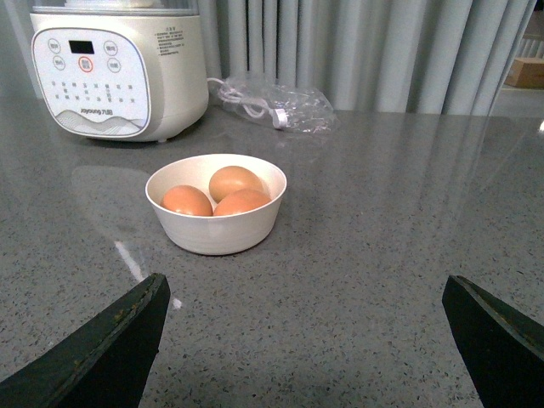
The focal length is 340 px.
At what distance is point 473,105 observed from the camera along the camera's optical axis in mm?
676

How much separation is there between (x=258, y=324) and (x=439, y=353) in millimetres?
113

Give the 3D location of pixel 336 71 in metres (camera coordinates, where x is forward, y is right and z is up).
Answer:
(0.679, 0.128, 0.274)

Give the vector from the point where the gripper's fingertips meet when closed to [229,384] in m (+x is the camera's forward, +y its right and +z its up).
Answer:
(0.086, -0.032, -0.075)

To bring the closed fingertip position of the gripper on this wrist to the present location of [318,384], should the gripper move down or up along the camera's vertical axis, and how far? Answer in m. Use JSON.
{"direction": "down", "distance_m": 0.076}

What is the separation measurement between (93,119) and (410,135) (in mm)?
481

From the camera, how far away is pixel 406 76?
65.6cm

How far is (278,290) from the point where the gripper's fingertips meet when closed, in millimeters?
152

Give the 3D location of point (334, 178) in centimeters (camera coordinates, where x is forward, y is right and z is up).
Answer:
(41.0, 7.5, 3.5)

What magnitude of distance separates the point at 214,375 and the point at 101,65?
1.277 ft

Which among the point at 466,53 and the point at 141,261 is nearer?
the point at 141,261

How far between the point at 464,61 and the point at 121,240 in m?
0.673

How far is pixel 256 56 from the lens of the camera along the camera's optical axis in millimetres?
648

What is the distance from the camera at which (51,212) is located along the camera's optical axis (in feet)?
1.096

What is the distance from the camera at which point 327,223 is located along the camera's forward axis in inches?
12.73

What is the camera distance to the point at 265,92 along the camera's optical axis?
58.5cm

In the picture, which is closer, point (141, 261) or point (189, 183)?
point (141, 261)

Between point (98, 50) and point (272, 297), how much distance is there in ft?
1.197

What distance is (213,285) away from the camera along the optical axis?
251 mm

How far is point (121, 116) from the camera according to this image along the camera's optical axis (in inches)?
17.33

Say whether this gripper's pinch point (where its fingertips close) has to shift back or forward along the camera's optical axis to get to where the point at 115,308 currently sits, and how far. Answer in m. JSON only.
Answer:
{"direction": "back", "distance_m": 0.019}

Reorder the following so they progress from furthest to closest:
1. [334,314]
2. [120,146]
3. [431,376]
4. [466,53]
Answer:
1. [466,53]
2. [120,146]
3. [334,314]
4. [431,376]

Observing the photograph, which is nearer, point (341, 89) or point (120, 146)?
point (120, 146)

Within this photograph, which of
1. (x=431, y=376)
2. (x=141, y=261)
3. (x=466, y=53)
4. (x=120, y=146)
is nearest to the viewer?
(x=431, y=376)

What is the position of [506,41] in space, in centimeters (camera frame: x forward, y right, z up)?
(60.0, 41.8, 29.9)

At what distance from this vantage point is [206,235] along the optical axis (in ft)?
0.835

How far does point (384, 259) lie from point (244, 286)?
0.388 feet
